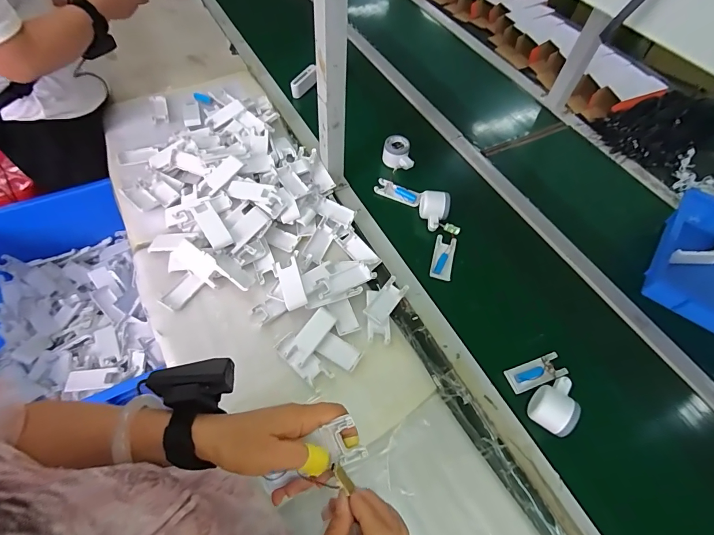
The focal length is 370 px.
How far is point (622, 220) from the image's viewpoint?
853 millimetres

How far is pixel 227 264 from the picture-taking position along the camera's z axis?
656mm

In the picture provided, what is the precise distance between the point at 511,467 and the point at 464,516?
10.2cm

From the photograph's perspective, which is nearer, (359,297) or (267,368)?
(267,368)

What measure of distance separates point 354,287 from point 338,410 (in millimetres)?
329

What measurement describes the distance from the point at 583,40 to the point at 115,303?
1.252 m

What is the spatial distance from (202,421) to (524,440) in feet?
1.562

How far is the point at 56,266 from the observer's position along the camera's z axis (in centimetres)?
91.7

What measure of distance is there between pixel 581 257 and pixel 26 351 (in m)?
1.164

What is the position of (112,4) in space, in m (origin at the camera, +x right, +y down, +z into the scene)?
(-0.477, -0.514, 0.725)

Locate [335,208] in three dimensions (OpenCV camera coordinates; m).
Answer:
(-0.043, -0.120, 0.759)

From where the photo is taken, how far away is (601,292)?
0.733 metres

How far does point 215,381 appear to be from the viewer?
33.4cm

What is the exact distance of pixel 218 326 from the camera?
627 mm

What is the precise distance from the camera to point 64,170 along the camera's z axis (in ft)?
3.343

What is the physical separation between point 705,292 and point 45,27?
126.1cm

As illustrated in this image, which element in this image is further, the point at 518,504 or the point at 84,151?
the point at 84,151

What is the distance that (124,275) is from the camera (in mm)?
869

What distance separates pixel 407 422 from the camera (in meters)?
0.566

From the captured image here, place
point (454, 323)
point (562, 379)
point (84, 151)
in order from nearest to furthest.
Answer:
point (562, 379) → point (454, 323) → point (84, 151)

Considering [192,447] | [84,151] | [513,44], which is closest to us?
[192,447]

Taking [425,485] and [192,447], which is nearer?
[192,447]

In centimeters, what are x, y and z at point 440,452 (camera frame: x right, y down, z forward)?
(12.1, 26.9, 54.0)
